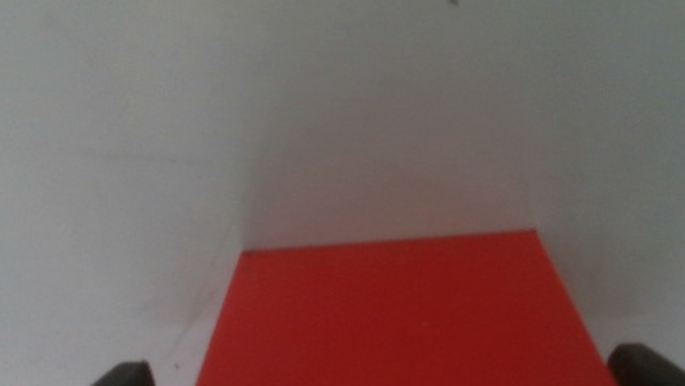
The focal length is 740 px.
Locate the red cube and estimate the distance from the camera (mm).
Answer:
(404, 362), 100 mm

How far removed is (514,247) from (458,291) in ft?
0.057

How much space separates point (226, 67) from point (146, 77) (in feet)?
0.042

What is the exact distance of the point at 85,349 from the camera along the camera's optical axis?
0.450ft

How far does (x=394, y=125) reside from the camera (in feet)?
0.397

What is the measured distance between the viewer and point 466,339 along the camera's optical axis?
10.3 cm

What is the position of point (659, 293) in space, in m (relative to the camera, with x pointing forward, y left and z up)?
(0.129, -0.056, -0.018)

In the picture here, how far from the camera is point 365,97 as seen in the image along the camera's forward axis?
0.120 metres

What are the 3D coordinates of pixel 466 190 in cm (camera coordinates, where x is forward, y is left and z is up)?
(12.5, -2.1, 0.0)

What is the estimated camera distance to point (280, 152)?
0.124 metres

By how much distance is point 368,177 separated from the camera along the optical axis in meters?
0.125

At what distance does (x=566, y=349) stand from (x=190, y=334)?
0.070m

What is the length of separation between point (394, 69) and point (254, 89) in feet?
0.075

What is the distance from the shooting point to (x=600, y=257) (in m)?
0.127

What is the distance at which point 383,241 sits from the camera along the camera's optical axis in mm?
130
